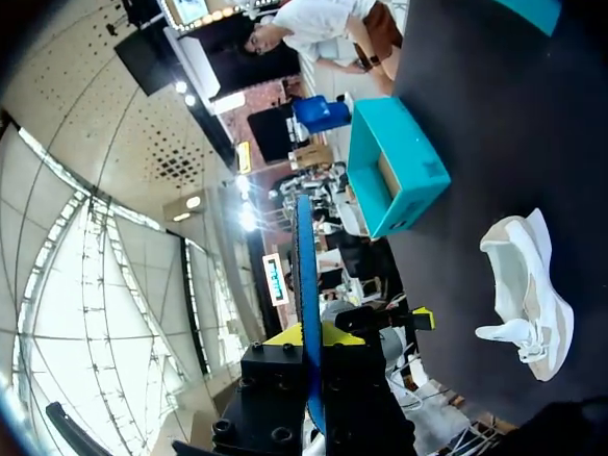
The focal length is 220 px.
Q: Depth to the spot at pixel x=390, y=322, please. Answer in metres. Return JSON.
A: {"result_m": 0.26}
Q: How long would a straight line from the spot at pixel x=198, y=382 to the spot at pixel x=183, y=371 be (metres)? Return JSON.
A: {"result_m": 0.51}
Q: Any idea how far the spot at pixel x=250, y=220 is from the spot at pixel x=191, y=190 (metres)? Return JSON.
A: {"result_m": 2.28}
Q: What's the camera depth reading for the spot at pixel x=250, y=220 (metres)? Return JSON.
A: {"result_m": 7.33}
